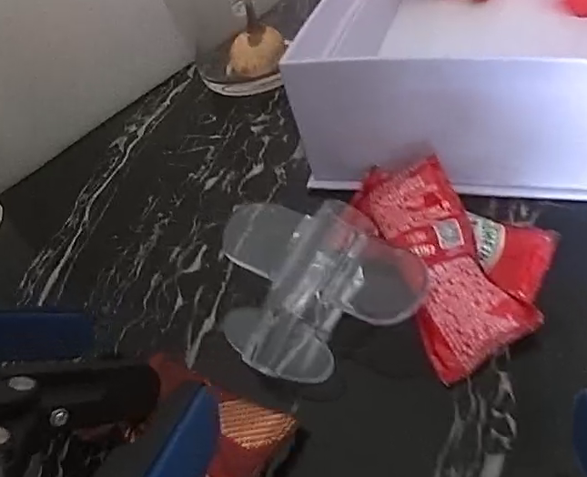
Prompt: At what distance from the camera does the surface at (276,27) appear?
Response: 26.9 centimeters

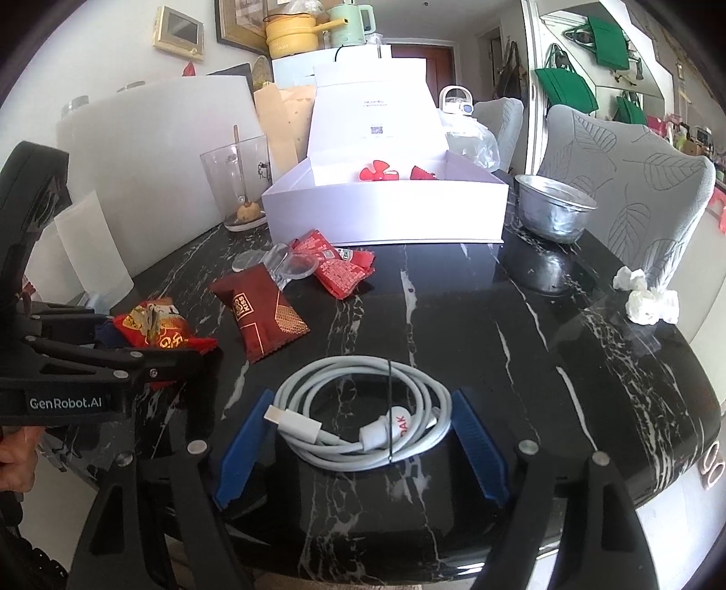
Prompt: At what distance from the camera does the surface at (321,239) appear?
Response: 22.5 centimeters

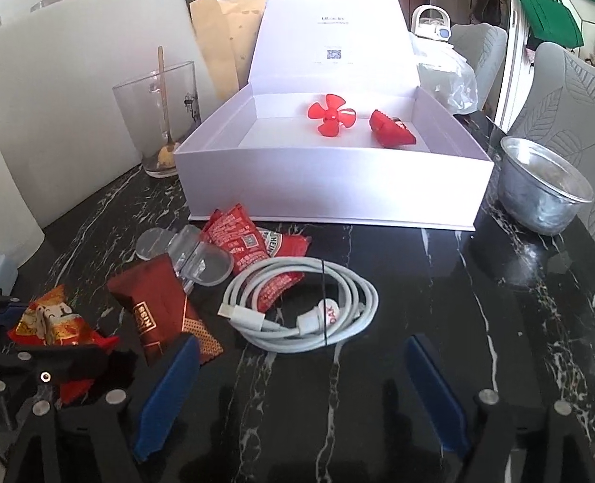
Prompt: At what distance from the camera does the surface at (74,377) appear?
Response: 9.7 centimeters

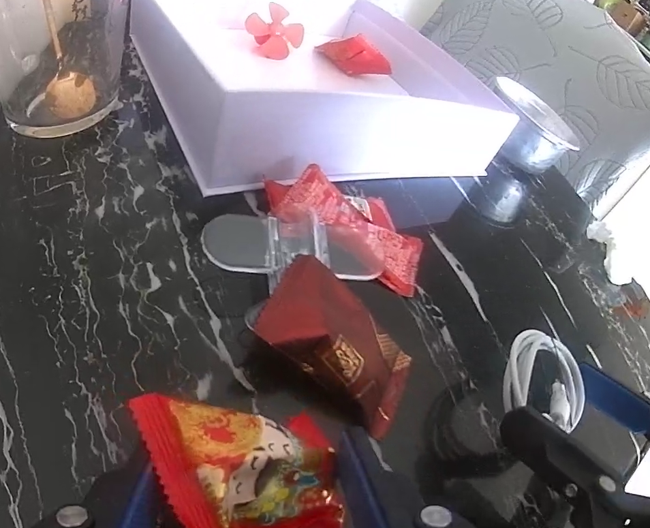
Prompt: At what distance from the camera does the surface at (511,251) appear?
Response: 26.2 centimeters

